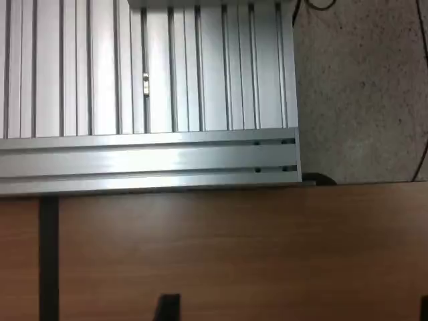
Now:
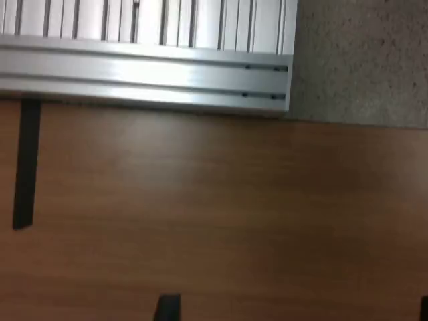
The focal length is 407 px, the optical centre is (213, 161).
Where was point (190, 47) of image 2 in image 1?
[200, 131]
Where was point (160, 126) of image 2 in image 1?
[175, 205]
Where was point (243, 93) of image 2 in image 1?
[254, 170]
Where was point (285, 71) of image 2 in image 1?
[293, 142]
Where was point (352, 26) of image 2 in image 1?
[332, 73]
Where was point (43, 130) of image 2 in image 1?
[60, 224]
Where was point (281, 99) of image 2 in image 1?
[292, 171]
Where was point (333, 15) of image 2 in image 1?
[313, 64]
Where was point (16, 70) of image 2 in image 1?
[33, 172]
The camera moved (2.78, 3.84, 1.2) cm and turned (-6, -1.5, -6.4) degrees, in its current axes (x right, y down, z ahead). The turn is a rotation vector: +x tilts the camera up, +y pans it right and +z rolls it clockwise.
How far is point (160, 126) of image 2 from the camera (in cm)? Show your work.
Match in image 1: (175, 205)
Lens distortion: small
Corrected for the turn = (175, 205) rotated by (6, 1.5, 6.4) degrees = (184, 158)
Disparity in y = 158 − 126 = 32 px
Pixels from centre = 158 − 161 = -3 px
Depth = (focal length × move down − pixels from centre × move ahead) / disparity = (407 × 3.84 − (-3) × 1.2) / 32 = (1562.88 − (-3.6)) / 32 = 1566.48 / 32 = 49.0 cm
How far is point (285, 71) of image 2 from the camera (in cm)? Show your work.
Match in image 1: (293, 142)
Lens distortion: small
Corrected for the turn = (293, 142) rotated by (6, 1.5, 6.4) degrees = (309, 109)
Disparity in y = 109 − 71 = 38 px
Pixels from centre = 109 − 161 = -52 px
Depth = (focal length × move down − pixels from centre × move ahead) / disparity = (407 × 3.84 − (-52) × 1.2) / 38 = (1562.88 − (-62.4)) / 38 = 1625.28 / 38 = 42.8 cm
